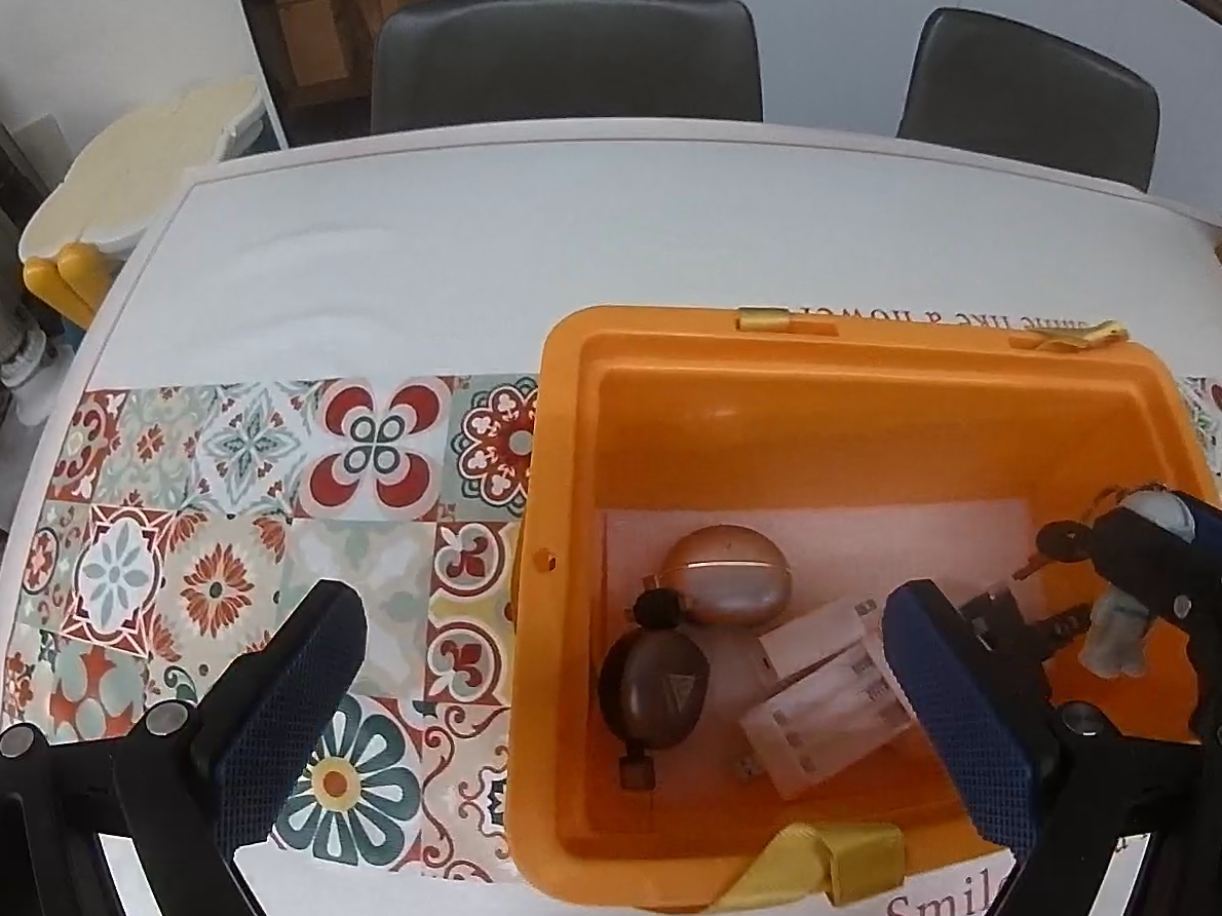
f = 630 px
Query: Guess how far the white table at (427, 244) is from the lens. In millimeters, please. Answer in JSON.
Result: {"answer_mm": 458}
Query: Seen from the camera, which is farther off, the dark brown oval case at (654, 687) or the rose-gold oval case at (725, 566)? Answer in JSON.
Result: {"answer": "rose-gold oval case"}
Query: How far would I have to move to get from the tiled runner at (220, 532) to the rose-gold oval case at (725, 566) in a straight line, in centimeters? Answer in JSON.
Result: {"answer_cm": 29.7}
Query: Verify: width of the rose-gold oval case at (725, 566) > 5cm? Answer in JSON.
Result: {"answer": true}
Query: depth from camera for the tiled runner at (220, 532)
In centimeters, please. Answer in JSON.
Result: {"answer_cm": 32.4}
